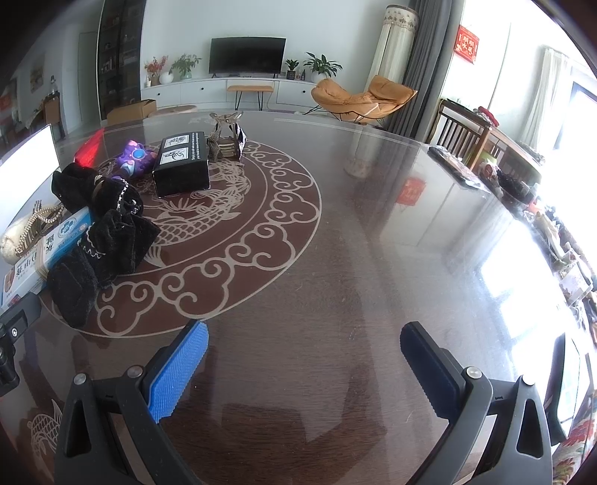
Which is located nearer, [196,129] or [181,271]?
[181,271]

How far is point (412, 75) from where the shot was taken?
166.7 centimetres

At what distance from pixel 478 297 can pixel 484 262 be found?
70mm

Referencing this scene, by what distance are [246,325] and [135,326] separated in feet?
0.245

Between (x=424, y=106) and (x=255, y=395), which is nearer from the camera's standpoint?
(x=255, y=395)

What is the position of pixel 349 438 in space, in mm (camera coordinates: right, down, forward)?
(25, 98, 93)

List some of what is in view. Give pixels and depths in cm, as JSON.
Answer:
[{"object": "black box", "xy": [183, 164], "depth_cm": 18.3}, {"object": "cluttered tabletop", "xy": [336, 261], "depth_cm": 17.6}]

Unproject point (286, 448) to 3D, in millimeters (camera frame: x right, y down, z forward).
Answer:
(-8, 98, 86)

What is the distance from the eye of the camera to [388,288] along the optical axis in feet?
0.545

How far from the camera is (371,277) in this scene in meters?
0.171

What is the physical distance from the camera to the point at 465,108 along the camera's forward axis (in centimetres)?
133.1

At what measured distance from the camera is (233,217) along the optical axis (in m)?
0.191

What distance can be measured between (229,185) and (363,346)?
19.6cm

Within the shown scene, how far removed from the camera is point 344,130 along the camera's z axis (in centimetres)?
42.9

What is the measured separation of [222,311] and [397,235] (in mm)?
171

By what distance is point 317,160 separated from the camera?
29.6 centimetres

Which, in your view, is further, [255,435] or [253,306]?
[253,306]

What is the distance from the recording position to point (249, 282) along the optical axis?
0.151m
